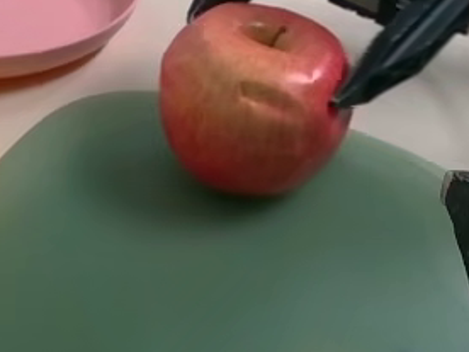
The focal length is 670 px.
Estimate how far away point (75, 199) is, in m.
0.279
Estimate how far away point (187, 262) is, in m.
0.255
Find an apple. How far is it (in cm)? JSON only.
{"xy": [250, 73], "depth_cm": 24.7}
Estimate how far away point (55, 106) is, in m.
0.336
